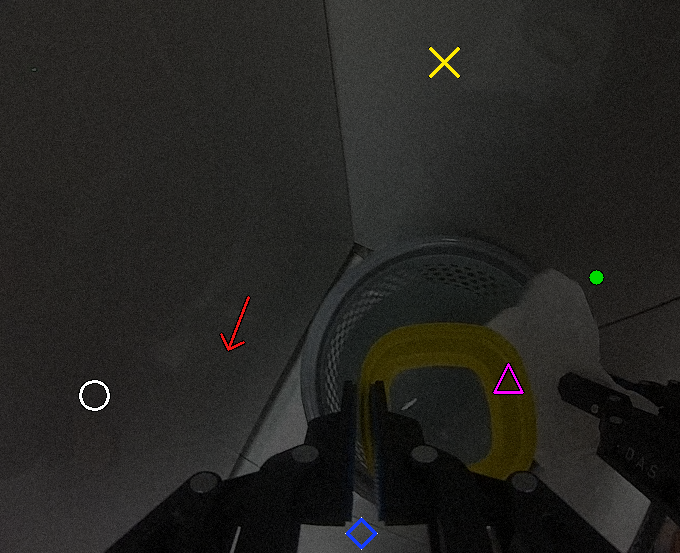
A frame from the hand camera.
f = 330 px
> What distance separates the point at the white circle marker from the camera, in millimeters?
142 millimetres
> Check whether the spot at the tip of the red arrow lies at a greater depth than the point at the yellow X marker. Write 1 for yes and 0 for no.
1
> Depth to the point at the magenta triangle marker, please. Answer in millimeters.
122 millimetres
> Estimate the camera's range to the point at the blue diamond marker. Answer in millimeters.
400 millimetres
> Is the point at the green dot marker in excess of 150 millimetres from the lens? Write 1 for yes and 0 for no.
1
